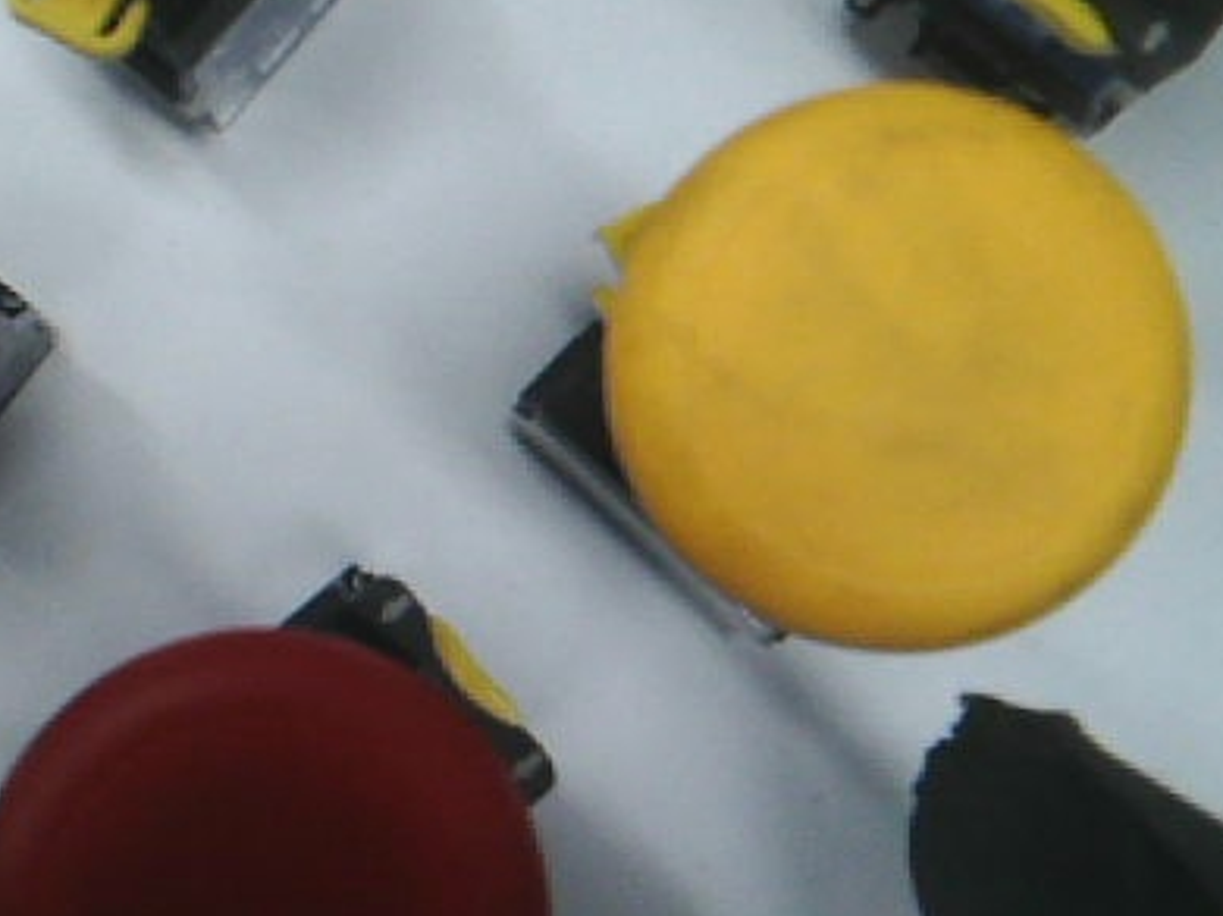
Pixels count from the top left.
For the yellow button seen at (898, 321), the width is 3.7 cm.
The yellow button seen at (898, 321) sits 10.1 cm from the camera.
